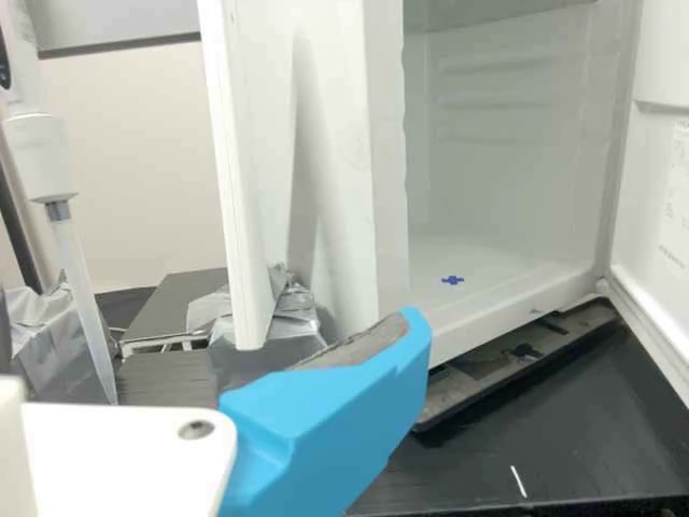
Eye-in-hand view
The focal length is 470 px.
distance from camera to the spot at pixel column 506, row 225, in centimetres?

Roughly 61.5 cm from the viewpoint.

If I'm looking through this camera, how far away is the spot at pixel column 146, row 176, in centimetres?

117.1 cm, roughly.

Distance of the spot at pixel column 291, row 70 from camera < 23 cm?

No

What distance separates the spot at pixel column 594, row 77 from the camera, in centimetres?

The spot at pixel column 594, row 77 sits about 48.0 cm away.

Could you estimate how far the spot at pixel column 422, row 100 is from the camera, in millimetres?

About 683 mm.

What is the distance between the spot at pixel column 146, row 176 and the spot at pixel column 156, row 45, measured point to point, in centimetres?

Approximately 90.3 cm.

